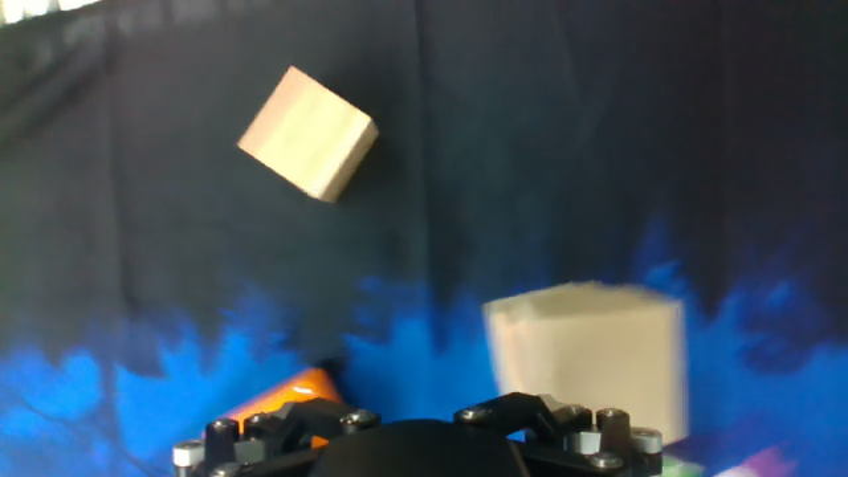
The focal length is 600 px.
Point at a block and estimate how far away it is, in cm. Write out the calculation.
Location: (310, 134)
Opposite edges: (283, 177), (337, 95)
Size in pixels = sqrt((337 - 283)**2 + (177 - 95)**2) = 98 px
Actual size ~ 6.1 cm
Depth = focal length * actual size / size in pixels = 600 * 6.1 / 98 = 37.3 cm
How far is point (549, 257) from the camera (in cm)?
43.7
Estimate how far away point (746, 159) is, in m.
0.436
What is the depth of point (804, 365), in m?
0.441
